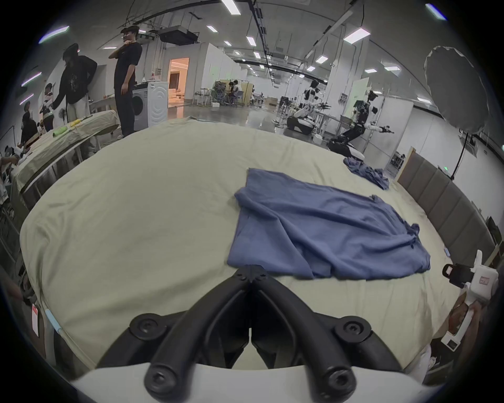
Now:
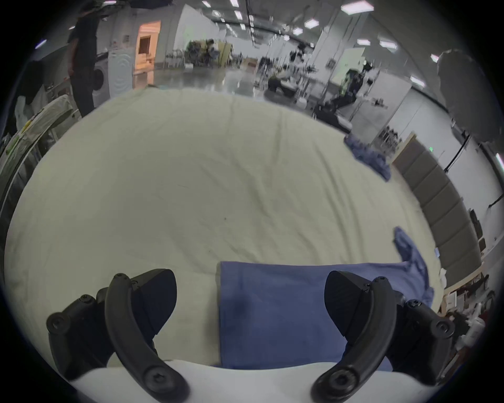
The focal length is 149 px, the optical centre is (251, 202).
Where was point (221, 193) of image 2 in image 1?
[246, 171]
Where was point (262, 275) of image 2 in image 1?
[265, 199]
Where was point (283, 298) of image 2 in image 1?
[276, 210]
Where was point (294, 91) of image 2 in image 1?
[311, 129]
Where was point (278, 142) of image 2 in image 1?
[284, 156]
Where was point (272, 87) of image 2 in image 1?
[291, 126]
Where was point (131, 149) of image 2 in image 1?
[193, 149]
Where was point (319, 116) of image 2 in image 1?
[332, 148]
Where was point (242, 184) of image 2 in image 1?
[258, 169]
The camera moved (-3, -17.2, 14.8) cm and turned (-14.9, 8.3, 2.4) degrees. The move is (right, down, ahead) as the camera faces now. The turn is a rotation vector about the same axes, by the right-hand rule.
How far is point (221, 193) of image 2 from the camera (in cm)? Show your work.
Same point in image 1: (246, 171)
Lens distortion: small
With the camera's turn undone = (246, 171) rotated by (14.9, -8.3, -2.4) degrees = (220, 127)
Disparity in y = 127 - 193 = -66 px
Pixels from centre = 127 - 202 = -75 px
Depth = (focal length · move down - pixels from centre · move ahead) / disparity = (149 · (-17.2) - (-75) · 14.8) / (-66) = (-2562.8 - (-1110)) / (-66) = -1452.8 / (-66) = 22.0 cm
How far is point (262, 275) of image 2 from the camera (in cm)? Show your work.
Same point in image 1: (265, 199)
Lens distortion: too large to triangulate
Estimated depth ≈ 15.9 cm
